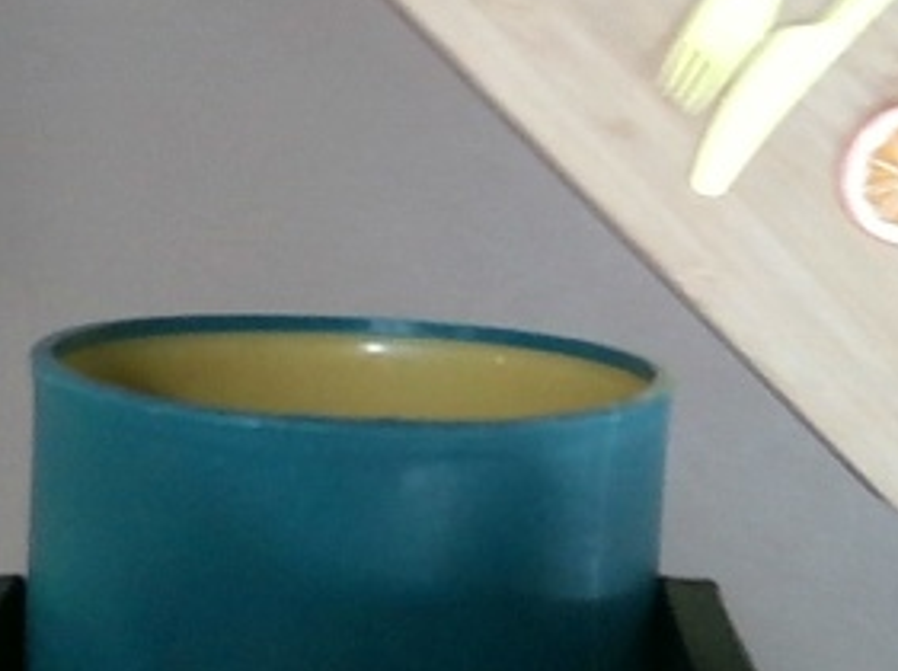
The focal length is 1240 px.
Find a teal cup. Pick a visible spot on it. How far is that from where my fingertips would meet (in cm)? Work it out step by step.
Where the fingertips would meet: at (338, 667), depth ≈ 16.4 cm
Teal cup: at (346, 554), depth ≈ 11.0 cm
Ahead = object depth - fingertip depth = 11.0 - 16.4 = -5.4 cm
Right of the fingertips ≈ 0.4 cm
Down from the fingertips ≈ -3.1 cm
Straight-line distance = √(ahead² + right² + down²) = √((-5.4)² + 0.4² + (-3.1)²) = 6.2 cm
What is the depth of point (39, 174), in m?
0.470
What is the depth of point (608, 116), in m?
0.479
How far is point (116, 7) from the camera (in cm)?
46.6
